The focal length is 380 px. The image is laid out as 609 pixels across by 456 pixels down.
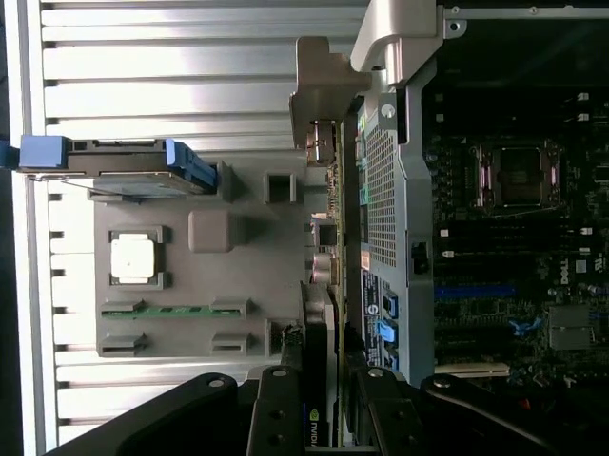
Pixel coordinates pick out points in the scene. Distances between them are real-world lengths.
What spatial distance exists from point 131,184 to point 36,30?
10.03 inches

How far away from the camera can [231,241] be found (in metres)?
0.260

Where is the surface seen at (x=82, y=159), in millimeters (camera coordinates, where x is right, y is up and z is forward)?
(-144, 48, 241)

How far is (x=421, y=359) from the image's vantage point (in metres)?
0.234

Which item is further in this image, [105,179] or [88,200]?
[88,200]

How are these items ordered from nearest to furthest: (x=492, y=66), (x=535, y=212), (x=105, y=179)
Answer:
(x=105, y=179), (x=492, y=66), (x=535, y=212)

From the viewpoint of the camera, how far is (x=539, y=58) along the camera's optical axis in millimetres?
308

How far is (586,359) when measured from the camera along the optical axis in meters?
0.391

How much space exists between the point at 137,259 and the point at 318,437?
299 millimetres

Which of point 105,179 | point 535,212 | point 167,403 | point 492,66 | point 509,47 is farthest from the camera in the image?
point 535,212

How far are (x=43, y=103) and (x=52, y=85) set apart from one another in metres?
0.022

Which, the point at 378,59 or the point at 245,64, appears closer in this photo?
the point at 378,59

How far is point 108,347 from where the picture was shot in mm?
370

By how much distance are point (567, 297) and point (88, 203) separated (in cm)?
51.6

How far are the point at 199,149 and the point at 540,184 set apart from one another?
35.7 centimetres

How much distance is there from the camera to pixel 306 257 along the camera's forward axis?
0.399 metres

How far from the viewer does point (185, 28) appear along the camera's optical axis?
1.297 feet

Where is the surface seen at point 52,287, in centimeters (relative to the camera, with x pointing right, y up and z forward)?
(-26.8, -5.9, 39.6)

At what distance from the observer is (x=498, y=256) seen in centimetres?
38.5

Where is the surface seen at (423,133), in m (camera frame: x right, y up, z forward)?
(0.123, 0.102, 0.383)

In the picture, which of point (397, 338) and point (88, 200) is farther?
point (88, 200)

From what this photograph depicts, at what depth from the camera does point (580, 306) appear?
38.6 cm

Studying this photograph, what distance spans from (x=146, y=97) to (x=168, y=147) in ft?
0.667
